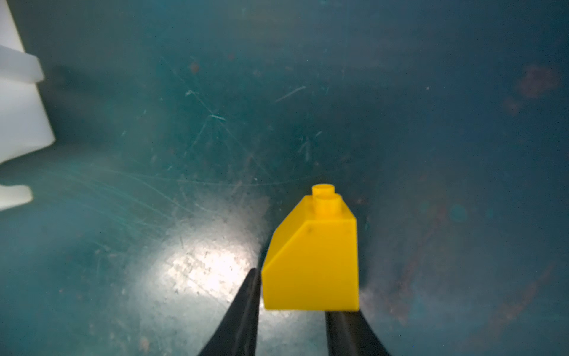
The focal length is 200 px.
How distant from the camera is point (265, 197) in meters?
0.096

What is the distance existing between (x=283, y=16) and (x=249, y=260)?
10.7 centimetres

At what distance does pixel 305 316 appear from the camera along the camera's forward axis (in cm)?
10.0

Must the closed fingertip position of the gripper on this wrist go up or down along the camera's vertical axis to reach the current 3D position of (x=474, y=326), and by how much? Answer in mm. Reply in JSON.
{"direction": "down", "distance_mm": 21}

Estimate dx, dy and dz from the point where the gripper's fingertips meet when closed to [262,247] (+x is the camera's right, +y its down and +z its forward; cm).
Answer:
(-1.0, -1.3, 0.4)

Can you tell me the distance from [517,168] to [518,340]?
76mm

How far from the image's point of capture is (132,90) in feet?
0.313

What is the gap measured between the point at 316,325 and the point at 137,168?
116 millimetres

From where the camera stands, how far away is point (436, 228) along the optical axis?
0.299 ft

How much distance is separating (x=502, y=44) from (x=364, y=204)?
83 mm

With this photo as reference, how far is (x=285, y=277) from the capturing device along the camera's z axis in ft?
0.217

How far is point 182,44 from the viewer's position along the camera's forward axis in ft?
0.301

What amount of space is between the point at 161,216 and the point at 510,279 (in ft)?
0.548

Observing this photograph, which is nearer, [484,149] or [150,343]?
[484,149]

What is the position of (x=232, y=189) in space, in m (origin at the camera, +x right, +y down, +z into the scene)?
(-0.025, 0.011, 0.096)

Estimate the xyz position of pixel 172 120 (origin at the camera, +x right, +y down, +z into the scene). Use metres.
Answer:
(-0.054, -0.020, 0.095)

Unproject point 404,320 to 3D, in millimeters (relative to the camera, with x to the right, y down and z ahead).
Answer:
(58, 71, 96)

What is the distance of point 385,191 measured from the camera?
3.59 inches

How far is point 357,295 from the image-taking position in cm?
6.4

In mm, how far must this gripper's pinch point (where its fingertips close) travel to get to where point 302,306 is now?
30

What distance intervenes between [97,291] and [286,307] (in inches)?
4.38

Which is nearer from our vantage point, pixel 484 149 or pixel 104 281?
pixel 484 149

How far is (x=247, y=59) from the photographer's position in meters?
0.090

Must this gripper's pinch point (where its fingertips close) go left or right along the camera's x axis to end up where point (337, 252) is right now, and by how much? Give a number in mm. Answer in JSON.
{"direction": "right", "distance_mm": 18}
